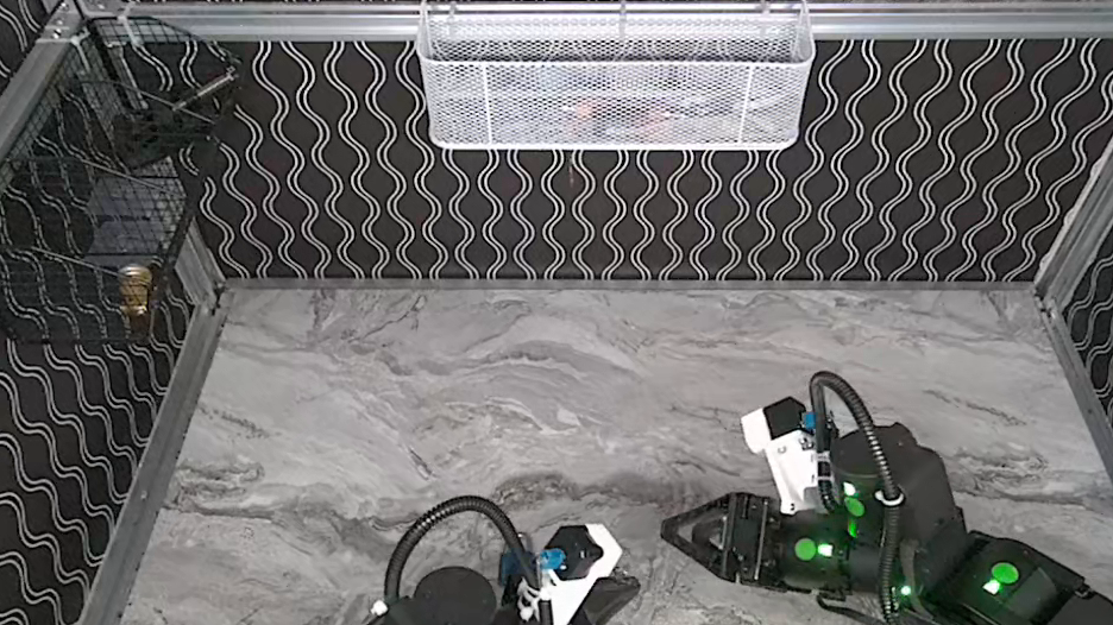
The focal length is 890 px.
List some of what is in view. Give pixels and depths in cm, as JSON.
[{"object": "black wire basket", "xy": [102, 155], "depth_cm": 101.2}, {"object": "white wire mesh basket", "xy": [515, 69], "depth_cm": 102.8}]
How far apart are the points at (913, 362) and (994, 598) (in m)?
0.653
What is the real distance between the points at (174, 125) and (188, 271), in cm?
34.1
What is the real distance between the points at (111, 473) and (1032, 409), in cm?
110.8
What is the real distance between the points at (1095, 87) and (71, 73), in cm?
111.4
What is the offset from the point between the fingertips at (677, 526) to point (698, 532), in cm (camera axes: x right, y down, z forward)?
1.9, 0.7, 1.4
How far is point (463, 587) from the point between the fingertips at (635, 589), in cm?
19.5
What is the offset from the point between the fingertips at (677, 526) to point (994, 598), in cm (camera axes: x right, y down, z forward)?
17.3, 1.2, -19.3
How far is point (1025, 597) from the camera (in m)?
0.540
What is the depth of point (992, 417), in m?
1.086
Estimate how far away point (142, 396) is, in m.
1.099
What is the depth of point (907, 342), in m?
1.167
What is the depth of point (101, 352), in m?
1.013
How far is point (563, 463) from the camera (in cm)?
104.7
